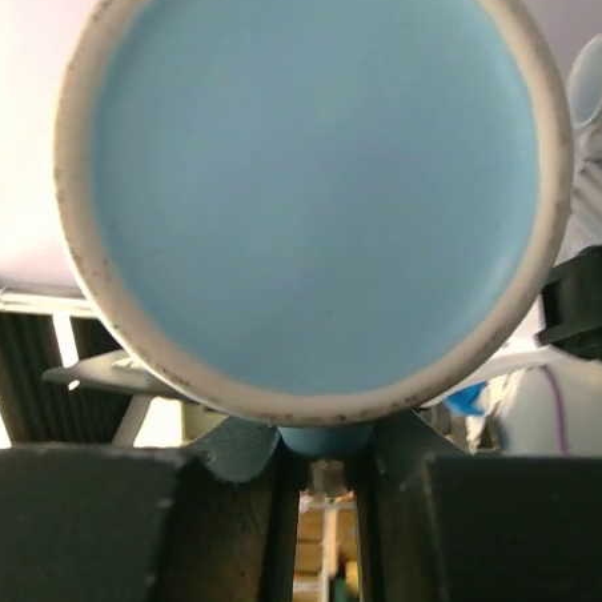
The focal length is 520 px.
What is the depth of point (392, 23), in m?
0.06
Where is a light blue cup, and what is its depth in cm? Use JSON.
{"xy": [313, 173], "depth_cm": 6.3}
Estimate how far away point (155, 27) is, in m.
0.06
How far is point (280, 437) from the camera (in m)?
0.09
